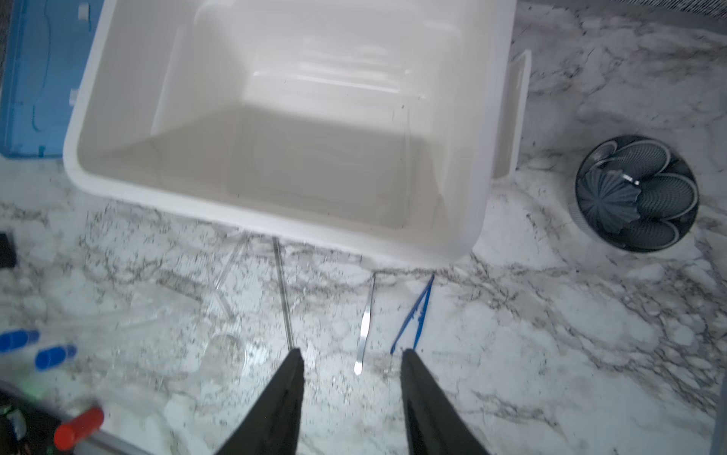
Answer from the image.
Operator: please estimate depth for the spot at (49, 324)
A rough figure will do. Tell me briefly.
Robot: 383 millimeters from the camera.
Operator: In this picture, how far from the camera is the spot at (498, 264)? A rough figure will do. Tell me briefly.
Robot: Approximately 322 millimeters.
Operator: The spot at (49, 324) is how far from the spot at (558, 32)? A rough figure will do. Tell me briefly.
Robot: roughly 830 millimeters
Operator: which one closer to camera, the spot at (67, 246) or the spot at (640, 33)? Tell me briefly.
Robot: The spot at (640, 33) is nearer.
Operator: How far is the spot at (361, 291) away from the spot at (132, 109)? A rough figure will do. Tell me briefly.
Robot: Around 309 millimeters, point to point.
Operator: The spot at (132, 109) and the spot at (361, 291): which is further from the camera? Tell me briefly.
Robot: The spot at (361, 291).
Operator: Give me the range from the camera to the spot at (558, 32). A rough figure will do. Tell me briefly.
Robot: The depth is 342 millimeters.
